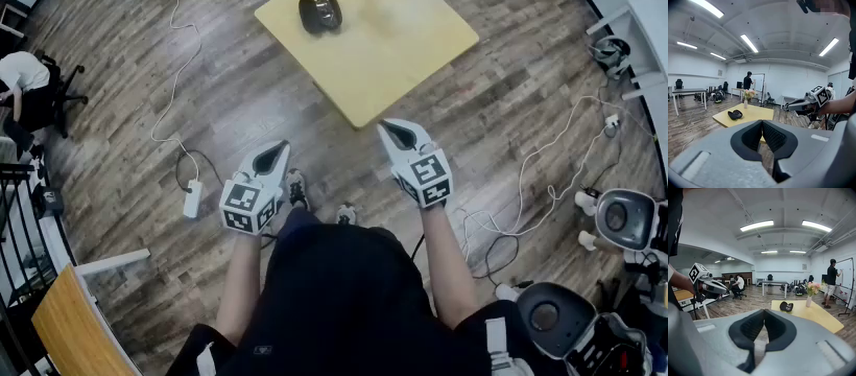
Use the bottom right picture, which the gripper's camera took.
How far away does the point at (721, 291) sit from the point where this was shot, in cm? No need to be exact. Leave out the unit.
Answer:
20
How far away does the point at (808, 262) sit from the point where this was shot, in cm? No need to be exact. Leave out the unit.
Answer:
425
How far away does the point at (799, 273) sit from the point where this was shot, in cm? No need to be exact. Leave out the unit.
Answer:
466
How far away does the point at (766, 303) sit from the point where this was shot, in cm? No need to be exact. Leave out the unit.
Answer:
206
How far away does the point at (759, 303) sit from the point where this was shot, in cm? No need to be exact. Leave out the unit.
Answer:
210
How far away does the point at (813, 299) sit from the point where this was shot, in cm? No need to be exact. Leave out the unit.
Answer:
197
